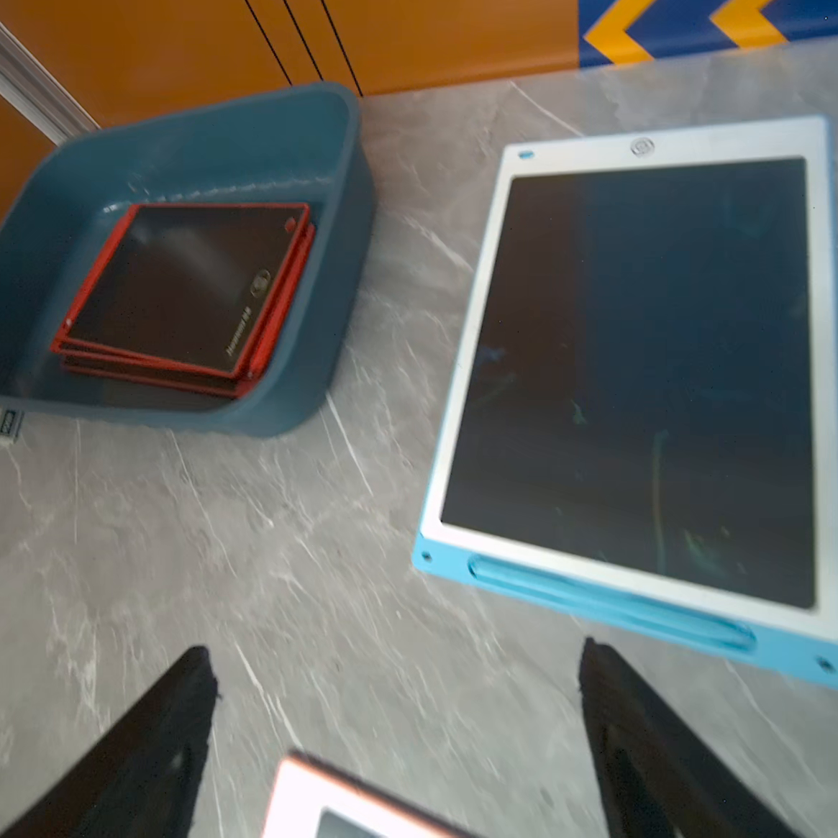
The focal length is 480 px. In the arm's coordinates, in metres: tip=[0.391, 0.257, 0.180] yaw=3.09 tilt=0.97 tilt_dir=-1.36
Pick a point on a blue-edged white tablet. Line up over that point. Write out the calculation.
Blue-edged white tablet: pixel (636, 488)
Where the gripper would land: (520, 661)
Offset right in the picture: about 0.065 m
Offset up in the picture: about 0.073 m
Picture right, in the arm's axes = (cos(yaw), sin(yaw)) = (cos(3.09), sin(3.09)) = (-0.999, 0.052)
Picture up, in the arm's axes = (-sin(yaw), cos(yaw)) = (-0.052, -0.999)
Move = offset right * picture right + offset up * picture up = 0.065 * (-0.999, 0.052) + 0.073 * (-0.052, -0.999) = (-0.069, -0.070) m
New position = tip + move = (0.391, 0.257) + (-0.069, -0.070) = (0.322, 0.187) m
Distance to move = sqrt((-0.069)^2 + (-0.070)^2) = 0.098 m
Lined up before the move (within 0.02 m)? 0.098 >= 0.02, so no
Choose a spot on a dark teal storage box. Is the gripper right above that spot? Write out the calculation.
Dark teal storage box: pixel (272, 147)
Where the gripper would land: (520, 661)
Offset right in the picture: about -0.158 m
Offset up in the picture: about 0.350 m
Picture right, in the arm's axes = (cos(yaw), sin(yaw)) = (cos(3.09), sin(3.09)) = (-0.999, 0.052)
Picture up, in the arm's axes = (-sin(yaw), cos(yaw)) = (-0.052, -0.999)
Move = offset right * picture right + offset up * picture up = -0.158 * (-0.999, 0.052) + 0.350 * (-0.052, -0.999) = (0.140, -0.358) m
New position = tip + move = (0.391, 0.257) + (0.140, -0.358) = (0.531, -0.101) m
Distance to move = sqrt(0.140^2 + (-0.358)^2) = 0.384 m
Lined up (within 0.02 m)? 0.384 >= 0.02, so no
